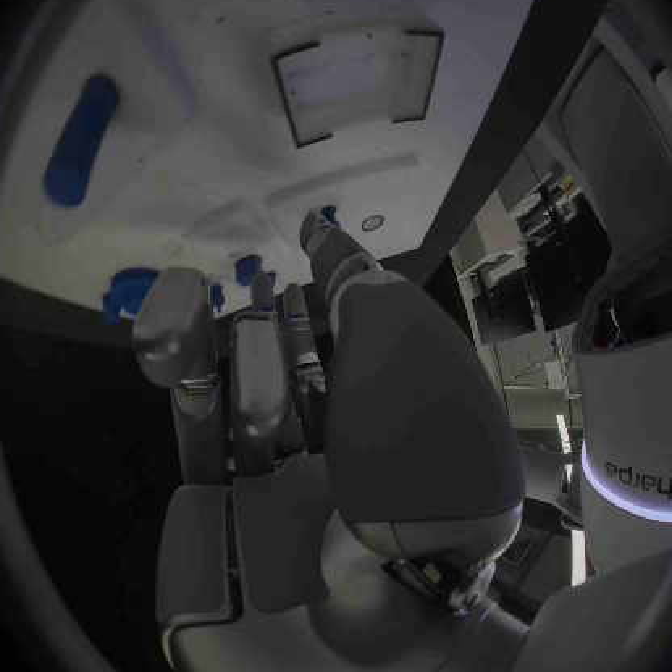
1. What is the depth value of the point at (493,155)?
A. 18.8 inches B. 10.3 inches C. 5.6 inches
C
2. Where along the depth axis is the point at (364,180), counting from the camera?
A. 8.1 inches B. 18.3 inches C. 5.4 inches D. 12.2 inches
C
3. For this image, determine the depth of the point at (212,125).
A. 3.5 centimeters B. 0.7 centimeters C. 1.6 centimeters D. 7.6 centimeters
D
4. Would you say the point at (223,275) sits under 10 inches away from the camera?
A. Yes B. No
A
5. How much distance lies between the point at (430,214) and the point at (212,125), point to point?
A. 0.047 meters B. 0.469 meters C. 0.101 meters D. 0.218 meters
D
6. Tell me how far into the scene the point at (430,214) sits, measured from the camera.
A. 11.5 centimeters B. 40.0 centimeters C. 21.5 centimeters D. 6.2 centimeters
C
